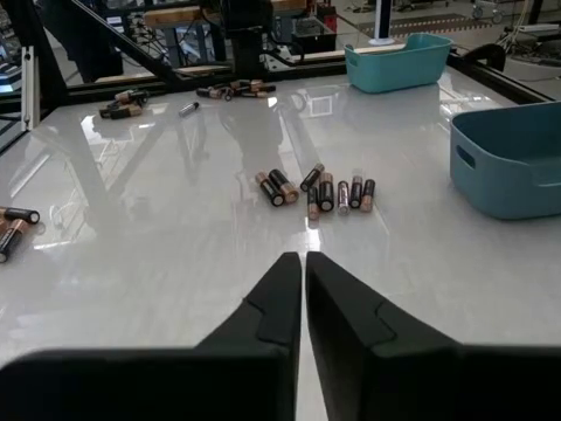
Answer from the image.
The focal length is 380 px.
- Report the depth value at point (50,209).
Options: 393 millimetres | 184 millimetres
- 393 millimetres
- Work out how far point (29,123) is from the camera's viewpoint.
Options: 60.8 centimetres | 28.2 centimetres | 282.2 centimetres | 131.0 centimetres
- 60.8 centimetres
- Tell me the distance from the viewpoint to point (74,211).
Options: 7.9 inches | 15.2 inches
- 15.2 inches
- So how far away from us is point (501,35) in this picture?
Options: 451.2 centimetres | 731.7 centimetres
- 451.2 centimetres
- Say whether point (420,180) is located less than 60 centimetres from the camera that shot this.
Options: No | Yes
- Yes
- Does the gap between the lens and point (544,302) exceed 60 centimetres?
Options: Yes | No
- No
